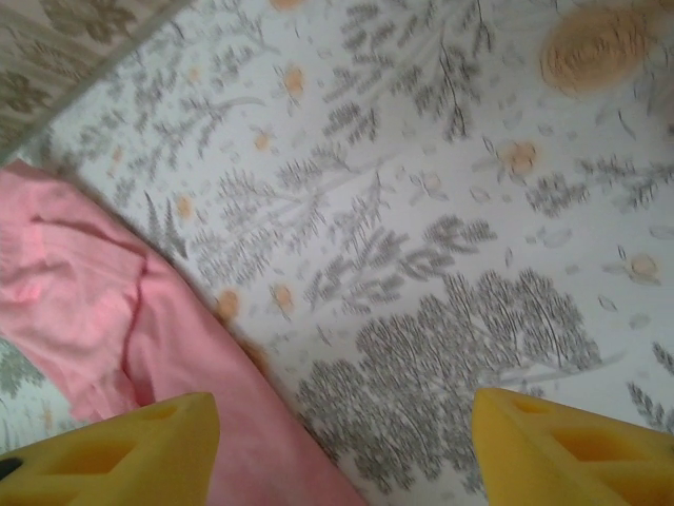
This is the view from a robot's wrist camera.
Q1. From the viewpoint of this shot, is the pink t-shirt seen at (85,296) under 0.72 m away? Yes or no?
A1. Yes.

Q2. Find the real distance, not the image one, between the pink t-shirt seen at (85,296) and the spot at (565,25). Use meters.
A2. About 0.352 m.

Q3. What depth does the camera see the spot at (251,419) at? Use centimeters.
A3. About 24.7 cm.

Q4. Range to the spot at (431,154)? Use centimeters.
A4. About 20.4 cm.

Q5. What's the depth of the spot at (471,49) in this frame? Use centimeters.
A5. About 19.7 cm.

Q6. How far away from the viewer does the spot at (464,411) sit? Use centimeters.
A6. About 18.8 cm.

